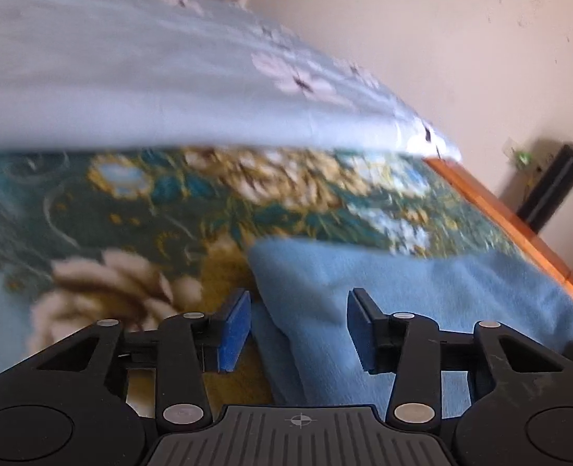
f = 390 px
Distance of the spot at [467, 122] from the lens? 70.6 inches.
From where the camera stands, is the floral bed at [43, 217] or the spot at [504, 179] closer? The floral bed at [43, 217].
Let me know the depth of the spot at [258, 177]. 19.7 inches.
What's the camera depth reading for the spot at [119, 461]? 1.9 inches.
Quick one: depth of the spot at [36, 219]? 11.7 inches.
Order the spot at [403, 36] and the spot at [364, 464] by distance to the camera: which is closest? The spot at [364, 464].
